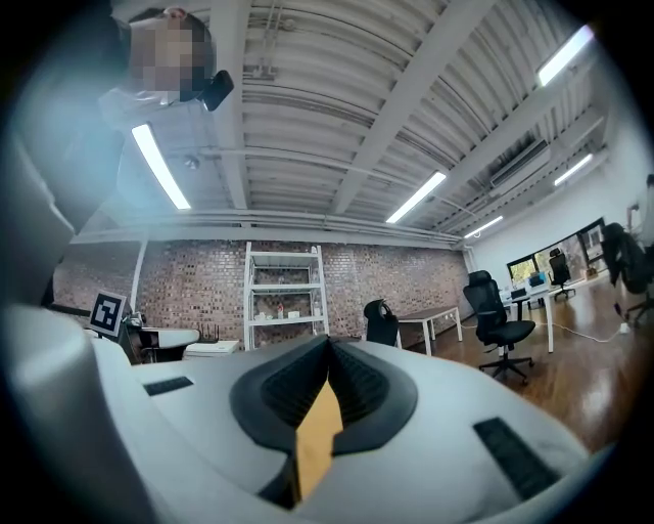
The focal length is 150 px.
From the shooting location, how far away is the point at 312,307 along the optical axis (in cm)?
243.4

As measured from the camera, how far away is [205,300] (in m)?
2.042

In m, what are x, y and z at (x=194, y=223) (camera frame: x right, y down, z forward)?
(-2.419, -0.645, 2.317)

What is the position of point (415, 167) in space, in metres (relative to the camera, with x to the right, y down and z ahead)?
(1.406, -1.433, 2.029)

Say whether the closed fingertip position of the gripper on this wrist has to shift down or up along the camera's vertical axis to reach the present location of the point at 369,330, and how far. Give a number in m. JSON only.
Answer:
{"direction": "down", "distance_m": 0.570}

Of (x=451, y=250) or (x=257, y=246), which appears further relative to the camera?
(x=451, y=250)

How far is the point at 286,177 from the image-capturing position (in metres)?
2.121

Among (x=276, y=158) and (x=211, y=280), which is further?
(x=211, y=280)

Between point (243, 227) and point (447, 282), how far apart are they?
5253 mm

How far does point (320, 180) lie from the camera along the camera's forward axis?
7.373ft

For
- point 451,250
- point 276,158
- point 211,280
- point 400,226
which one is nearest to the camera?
point 276,158

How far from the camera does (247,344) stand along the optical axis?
56.91 inches

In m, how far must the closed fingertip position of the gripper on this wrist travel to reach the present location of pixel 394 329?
1.033

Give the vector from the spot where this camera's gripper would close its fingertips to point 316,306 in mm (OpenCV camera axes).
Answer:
(-120, 579, 1882)

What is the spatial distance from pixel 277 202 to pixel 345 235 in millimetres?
1498

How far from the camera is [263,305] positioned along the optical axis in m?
2.252

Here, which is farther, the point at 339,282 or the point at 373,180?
the point at 339,282

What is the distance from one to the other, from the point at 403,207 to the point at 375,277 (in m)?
1.516

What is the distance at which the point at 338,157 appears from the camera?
1.861 m

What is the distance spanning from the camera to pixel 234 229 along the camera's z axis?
8.334 ft

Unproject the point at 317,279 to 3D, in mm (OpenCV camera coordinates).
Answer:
(-148, 367, 2645)

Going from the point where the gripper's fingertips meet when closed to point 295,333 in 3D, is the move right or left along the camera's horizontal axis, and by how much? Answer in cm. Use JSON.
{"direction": "left", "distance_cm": 46.0}

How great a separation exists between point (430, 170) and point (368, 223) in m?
1.441

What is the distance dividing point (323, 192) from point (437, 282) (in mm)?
3698

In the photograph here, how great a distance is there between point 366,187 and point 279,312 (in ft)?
7.744

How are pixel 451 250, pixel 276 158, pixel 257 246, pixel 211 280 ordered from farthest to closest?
pixel 451 250 → pixel 257 246 → pixel 211 280 → pixel 276 158

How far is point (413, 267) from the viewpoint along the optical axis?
3.496 m
